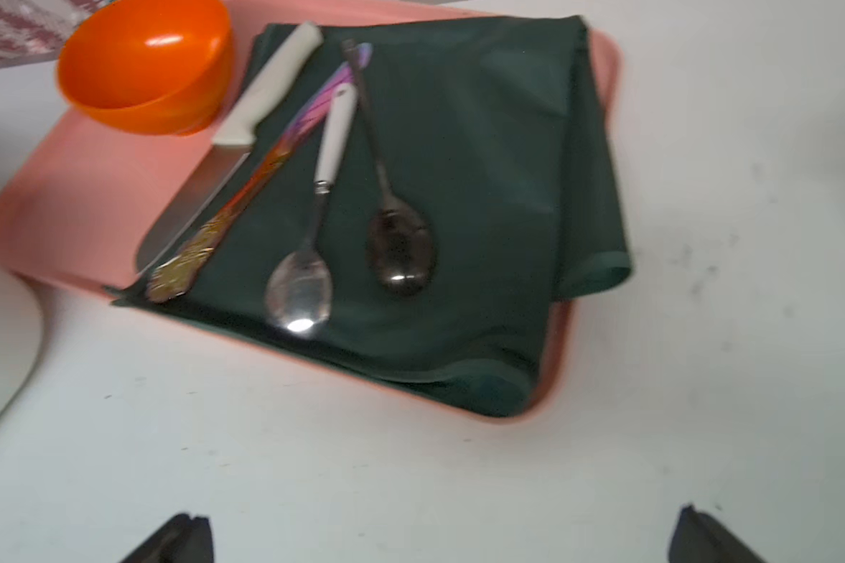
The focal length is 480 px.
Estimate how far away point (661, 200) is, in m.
0.293
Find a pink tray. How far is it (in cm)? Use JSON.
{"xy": [67, 220], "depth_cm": 32.2}
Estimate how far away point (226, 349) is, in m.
0.273
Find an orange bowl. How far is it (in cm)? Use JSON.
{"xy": [143, 70], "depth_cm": 33.7}
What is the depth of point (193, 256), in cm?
29.3
